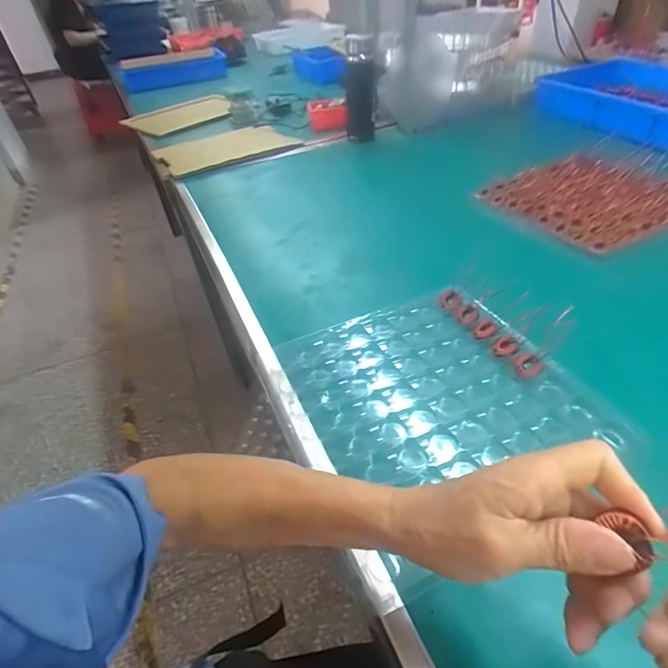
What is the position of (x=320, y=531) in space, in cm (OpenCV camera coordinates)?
(-0.9, 13.0, 27.5)

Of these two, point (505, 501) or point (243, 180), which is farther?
point (243, 180)

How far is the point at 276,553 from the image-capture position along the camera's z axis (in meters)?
1.012

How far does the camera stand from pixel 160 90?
1577mm

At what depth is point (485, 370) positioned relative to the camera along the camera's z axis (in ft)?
1.492

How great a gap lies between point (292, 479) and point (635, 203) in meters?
0.715

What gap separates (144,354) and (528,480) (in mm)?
1543

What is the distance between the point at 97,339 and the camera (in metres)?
1.606

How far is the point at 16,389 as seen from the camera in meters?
1.455

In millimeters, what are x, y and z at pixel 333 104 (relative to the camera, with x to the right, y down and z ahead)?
(-1, -652, 1183)

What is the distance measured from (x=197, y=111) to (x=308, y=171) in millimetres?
672

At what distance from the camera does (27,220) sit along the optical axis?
2.115 meters

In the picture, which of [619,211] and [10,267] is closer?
[619,211]

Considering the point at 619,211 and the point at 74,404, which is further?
the point at 74,404

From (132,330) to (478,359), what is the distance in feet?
4.873

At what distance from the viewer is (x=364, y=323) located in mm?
519

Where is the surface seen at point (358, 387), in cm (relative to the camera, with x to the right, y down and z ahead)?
(2.6, 5.7, 45.0)

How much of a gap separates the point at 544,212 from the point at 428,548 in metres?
0.641

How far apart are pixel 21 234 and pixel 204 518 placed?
2.410 m

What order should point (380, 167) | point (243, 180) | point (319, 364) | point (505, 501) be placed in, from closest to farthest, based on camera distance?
1. point (505, 501)
2. point (319, 364)
3. point (243, 180)
4. point (380, 167)

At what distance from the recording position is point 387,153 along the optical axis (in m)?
1.099

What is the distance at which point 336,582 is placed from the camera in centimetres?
94.9

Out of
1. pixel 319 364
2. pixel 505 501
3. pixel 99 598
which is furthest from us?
pixel 319 364
